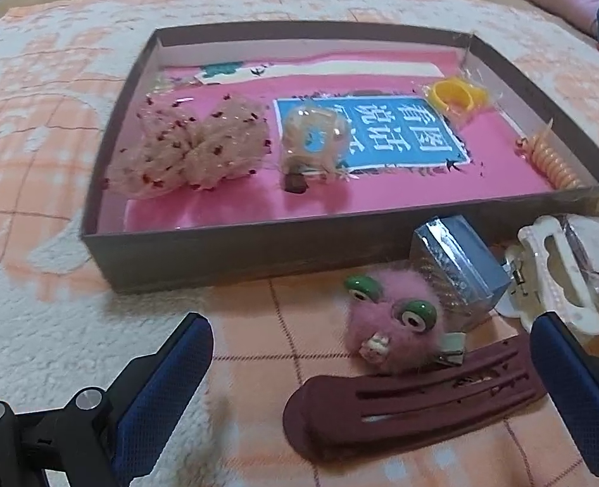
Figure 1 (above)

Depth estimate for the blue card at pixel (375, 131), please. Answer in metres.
0.247 metres
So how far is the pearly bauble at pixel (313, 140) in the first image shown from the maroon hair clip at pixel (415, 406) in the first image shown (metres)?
0.140 metres
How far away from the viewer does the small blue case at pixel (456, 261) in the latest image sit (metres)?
0.149 metres
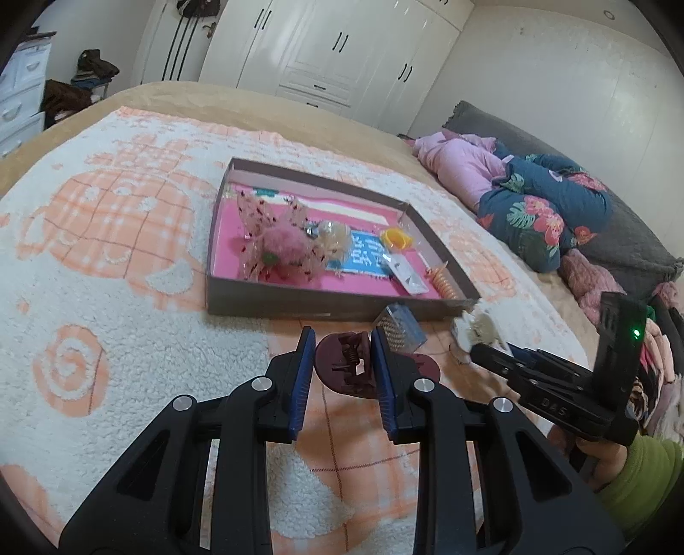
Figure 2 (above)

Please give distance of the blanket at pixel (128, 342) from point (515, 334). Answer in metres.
0.450 metres
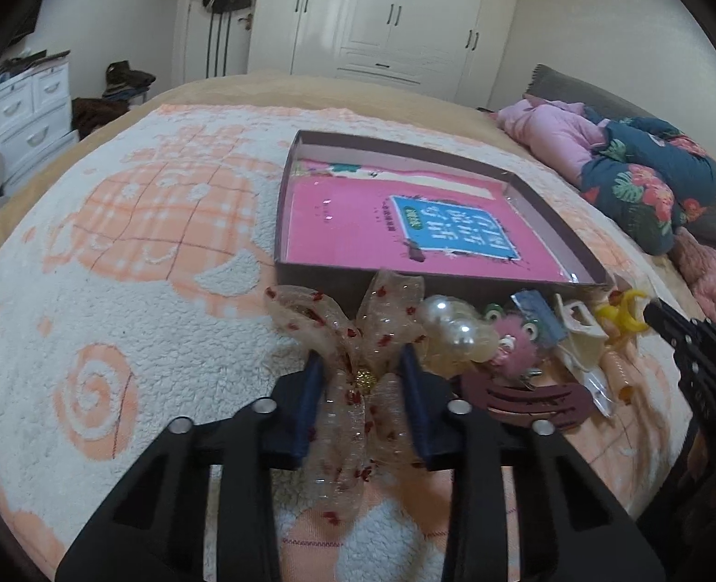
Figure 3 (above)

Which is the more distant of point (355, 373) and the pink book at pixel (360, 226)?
The pink book at pixel (360, 226)
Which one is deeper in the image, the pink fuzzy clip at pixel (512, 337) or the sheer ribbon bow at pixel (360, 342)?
The pink fuzzy clip
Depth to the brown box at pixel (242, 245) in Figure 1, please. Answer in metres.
0.155 metres
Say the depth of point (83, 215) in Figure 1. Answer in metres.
0.144 metres
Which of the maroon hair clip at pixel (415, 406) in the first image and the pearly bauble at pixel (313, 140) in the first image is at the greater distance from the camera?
The pearly bauble
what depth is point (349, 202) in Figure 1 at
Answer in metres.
0.208 metres
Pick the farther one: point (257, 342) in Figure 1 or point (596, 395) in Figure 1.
Point (257, 342) in Figure 1
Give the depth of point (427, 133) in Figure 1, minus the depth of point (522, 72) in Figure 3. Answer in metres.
-1.422 metres
